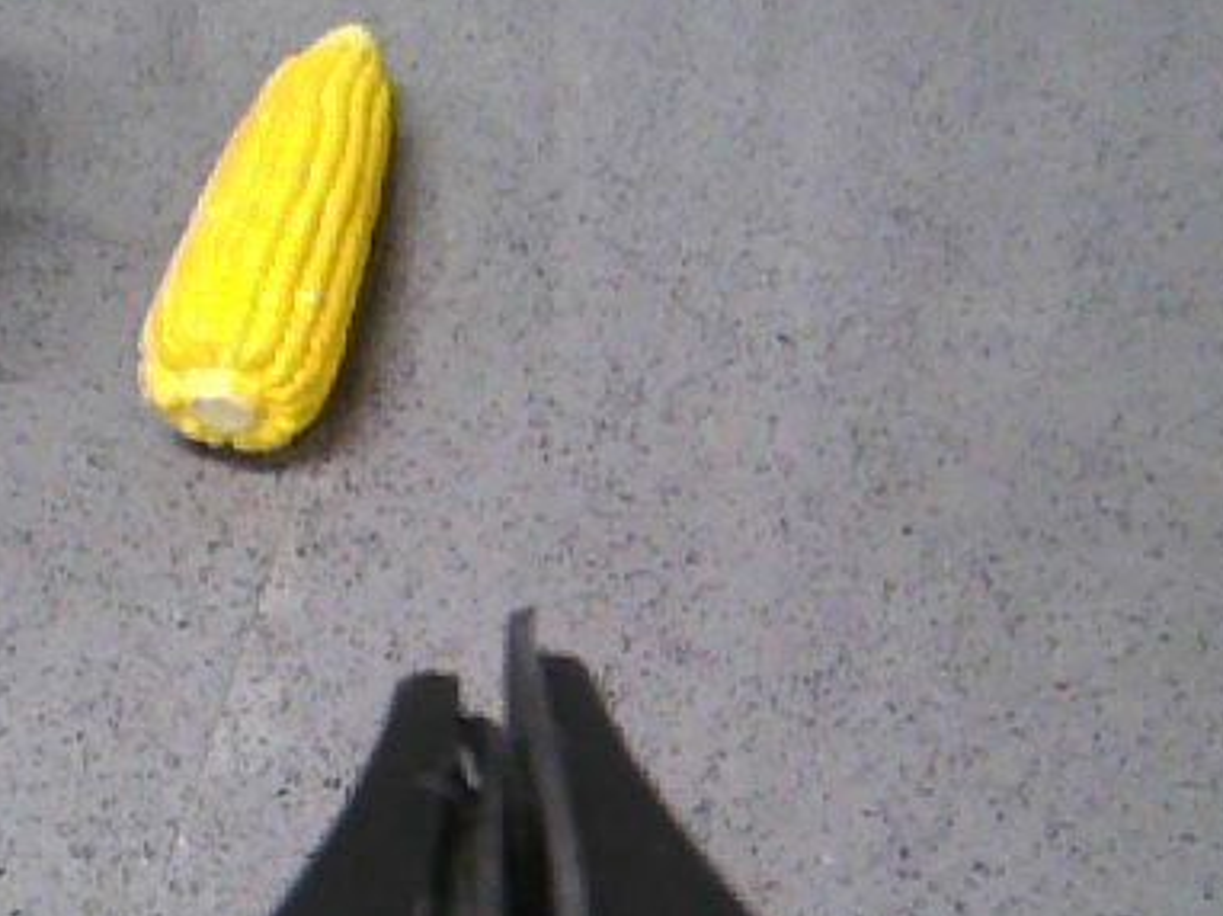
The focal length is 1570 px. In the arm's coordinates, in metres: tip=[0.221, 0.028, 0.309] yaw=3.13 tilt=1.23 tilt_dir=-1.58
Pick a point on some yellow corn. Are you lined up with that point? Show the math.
Yellow corn: at (244, 331)
Going straight down, the gripper lands: below the image
Gap right in the image: about -0.065 m
Gap up in the image: about 0.234 m
Image right, in the arm's axes = (cos(yaw), sin(yaw)) = (cos(3.13), sin(3.13)) = (-1.000, 0.012)
Image up, in the arm's axes = (-sin(yaw), cos(yaw)) = (-0.012, -1.000)
Move = gap right * image right + gap up * image up = -0.065 * (-1.000, 0.012) + 0.234 * (-0.012, -1.000) = (0.062, -0.235) m
New position = tip + move = (0.221, 0.028) + (0.062, -0.235) = (0.283, -0.207) m
Length of the move = sqrt(0.062^2 + (-0.235)^2) = 0.243 m
Lined up (within 0.02 m)? 0.243 >= 0.02, so no
